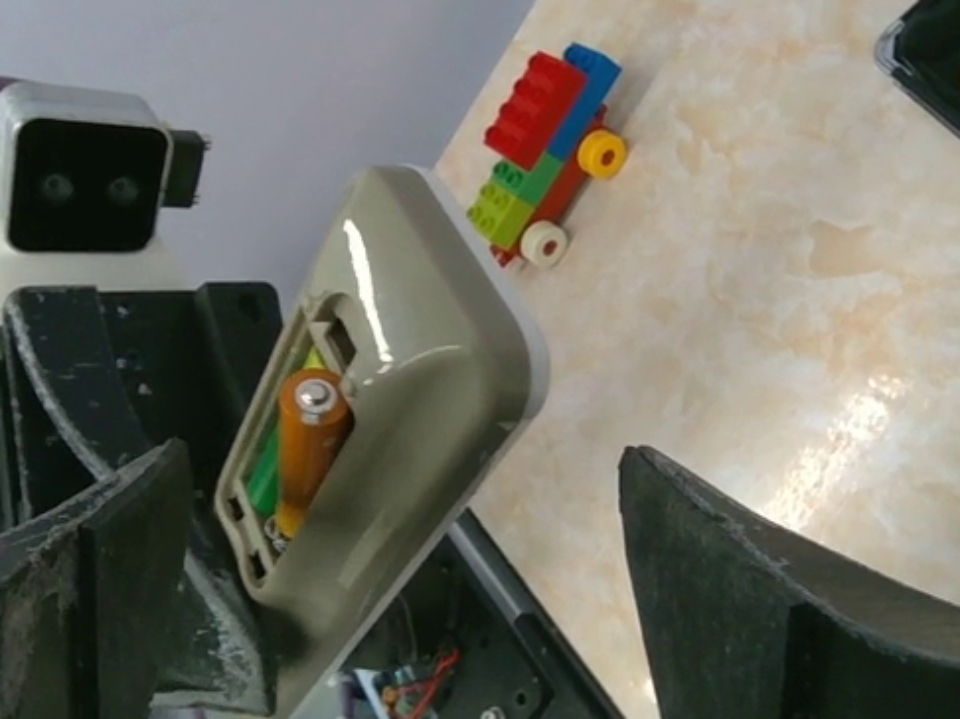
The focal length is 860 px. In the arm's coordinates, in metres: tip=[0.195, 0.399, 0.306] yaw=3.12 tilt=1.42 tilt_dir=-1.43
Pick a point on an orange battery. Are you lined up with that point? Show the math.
Orange battery: at (313, 407)
Spot straight below the gripper: (404, 463)
Gap right in the image ~ 0.009 m (measured in the arm's xy plane; from this camera angle, the point appears left of the landing spot)
Gap up in the image ~ -0.001 m
Image right, in the arm's axes = (cos(yaw), sin(yaw)) = (cos(3.12), sin(3.12)) = (-1.000, 0.022)
Image up, in the arm's axes = (-sin(yaw), cos(yaw)) = (-0.022, -1.000)
Move = gap right * image right + gap up * image up = 0.009 * (-1.000, 0.022) + (-0.001) * (-0.022, -1.000) = (-0.009, 0.001) m
Goal = tip + move = (0.195, 0.399) + (-0.009, 0.001) = (0.186, 0.400) m
Distance to move = sqrt((-0.009)**2 + 0.001**2) = 0.009 m
Lined up (within 0.02 m)? 0.009 < 0.02, so yes
